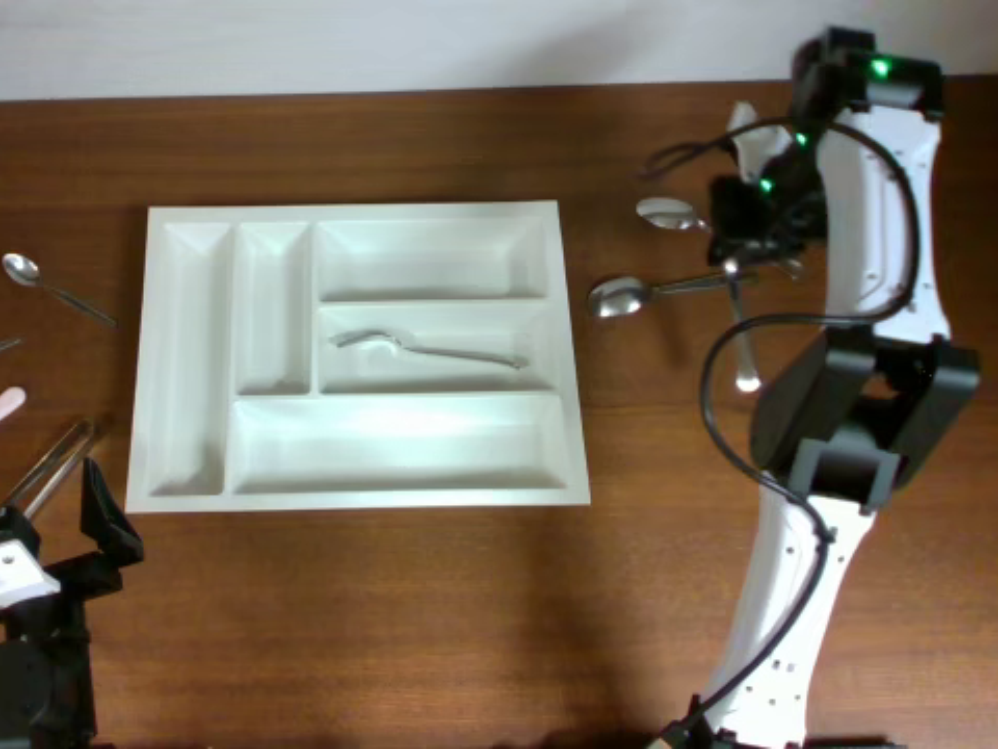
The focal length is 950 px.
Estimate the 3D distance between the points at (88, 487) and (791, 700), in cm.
53.3
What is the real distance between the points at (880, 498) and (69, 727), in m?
0.56
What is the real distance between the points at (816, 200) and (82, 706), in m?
0.68
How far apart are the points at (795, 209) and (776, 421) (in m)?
0.23
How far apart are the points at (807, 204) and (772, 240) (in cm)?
4.7
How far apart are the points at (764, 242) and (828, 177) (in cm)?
15.2
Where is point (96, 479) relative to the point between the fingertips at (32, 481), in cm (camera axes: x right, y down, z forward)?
5.4, -0.3, -0.8
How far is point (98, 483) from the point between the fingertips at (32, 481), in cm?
5.6
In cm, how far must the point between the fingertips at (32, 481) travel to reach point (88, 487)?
6.5
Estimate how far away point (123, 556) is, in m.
0.74
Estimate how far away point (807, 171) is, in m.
0.74
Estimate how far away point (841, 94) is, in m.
0.65
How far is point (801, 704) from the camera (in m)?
0.67
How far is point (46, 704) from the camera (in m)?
0.59
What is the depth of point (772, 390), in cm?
64.9
